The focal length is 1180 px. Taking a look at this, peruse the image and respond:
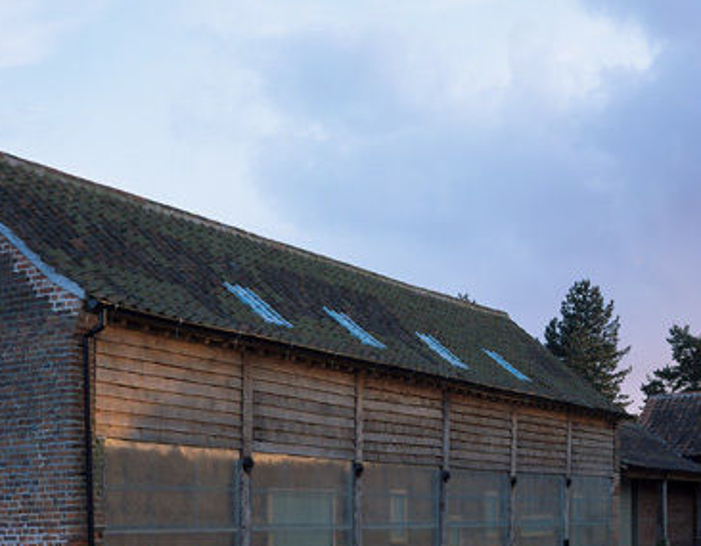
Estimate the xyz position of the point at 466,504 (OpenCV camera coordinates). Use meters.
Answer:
(2.19, 4.39, 22.29)

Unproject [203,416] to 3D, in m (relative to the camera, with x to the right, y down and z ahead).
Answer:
(-1.97, 1.93, 15.74)

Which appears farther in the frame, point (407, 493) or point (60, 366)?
point (407, 493)

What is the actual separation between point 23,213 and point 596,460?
16572 millimetres

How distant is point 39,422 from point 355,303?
31.6 feet

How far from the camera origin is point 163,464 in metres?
15.1

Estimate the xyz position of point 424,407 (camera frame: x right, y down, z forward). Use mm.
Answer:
(1304, 2378, 20921)

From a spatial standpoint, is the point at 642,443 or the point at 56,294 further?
the point at 642,443

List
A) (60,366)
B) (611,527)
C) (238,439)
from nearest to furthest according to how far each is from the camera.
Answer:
(60,366), (238,439), (611,527)

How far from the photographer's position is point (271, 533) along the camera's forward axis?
56.1ft

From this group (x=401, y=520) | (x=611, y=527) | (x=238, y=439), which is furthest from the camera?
(x=611, y=527)

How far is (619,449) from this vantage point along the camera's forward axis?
29791 millimetres

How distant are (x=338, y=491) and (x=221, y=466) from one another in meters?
2.99

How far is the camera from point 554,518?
2571 cm

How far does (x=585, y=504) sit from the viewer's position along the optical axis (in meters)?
27.2

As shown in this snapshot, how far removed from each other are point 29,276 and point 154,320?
1.62 metres

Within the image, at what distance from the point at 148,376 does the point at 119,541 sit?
2.09 m

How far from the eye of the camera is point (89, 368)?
13.9m

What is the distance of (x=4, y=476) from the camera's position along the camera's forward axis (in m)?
14.2

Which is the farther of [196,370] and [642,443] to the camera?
[642,443]

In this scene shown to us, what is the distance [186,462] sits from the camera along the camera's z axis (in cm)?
1550

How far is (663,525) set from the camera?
110 feet

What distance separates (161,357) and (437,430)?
7525mm
